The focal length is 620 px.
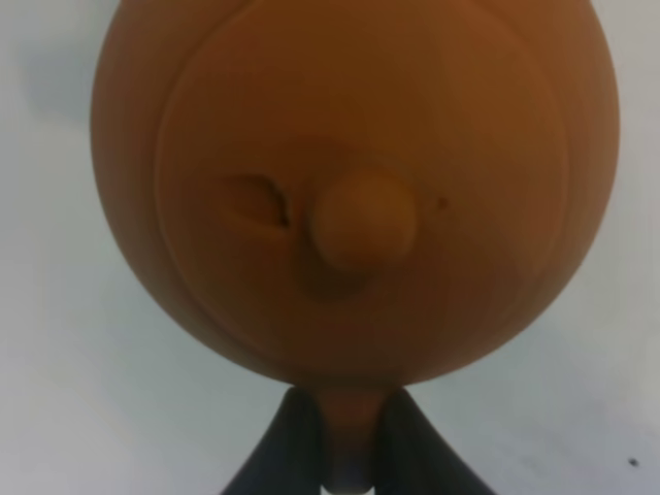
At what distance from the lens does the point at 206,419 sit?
0.220 m

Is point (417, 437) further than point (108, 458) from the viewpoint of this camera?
No

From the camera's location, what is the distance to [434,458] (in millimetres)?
92

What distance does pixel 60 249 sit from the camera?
0.707ft

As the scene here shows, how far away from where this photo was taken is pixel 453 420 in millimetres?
231

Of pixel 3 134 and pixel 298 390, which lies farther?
pixel 3 134

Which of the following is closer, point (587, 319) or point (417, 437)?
point (417, 437)

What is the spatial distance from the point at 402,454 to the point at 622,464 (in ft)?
0.517

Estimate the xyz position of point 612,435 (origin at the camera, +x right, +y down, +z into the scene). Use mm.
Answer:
(93, 62, 213)

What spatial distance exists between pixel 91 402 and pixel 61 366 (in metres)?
0.017

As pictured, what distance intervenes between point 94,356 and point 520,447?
0.514ft

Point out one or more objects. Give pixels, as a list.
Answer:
- teapot [351, 186]

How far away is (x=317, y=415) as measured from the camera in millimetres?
106

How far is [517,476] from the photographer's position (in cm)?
23.4

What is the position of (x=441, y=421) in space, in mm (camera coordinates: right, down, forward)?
(39, 63, 234)

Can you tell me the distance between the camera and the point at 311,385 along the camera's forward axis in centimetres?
10.6

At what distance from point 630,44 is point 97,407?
0.691 feet

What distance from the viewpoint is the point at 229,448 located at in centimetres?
22.3
